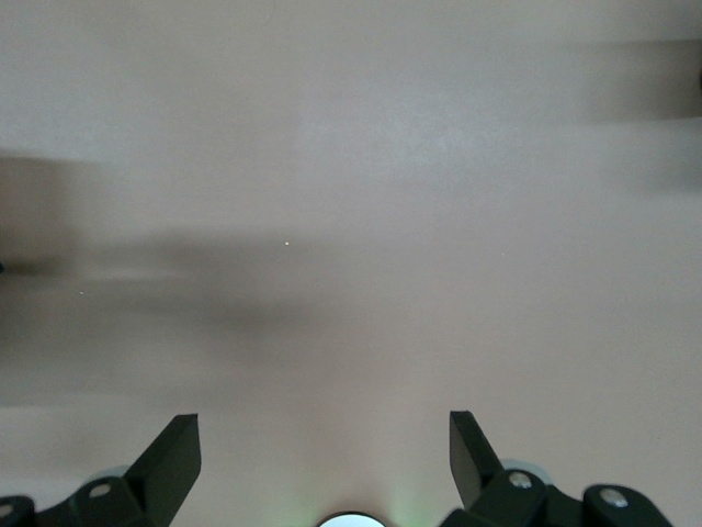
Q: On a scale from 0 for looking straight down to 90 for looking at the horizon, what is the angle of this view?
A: approximately 11°
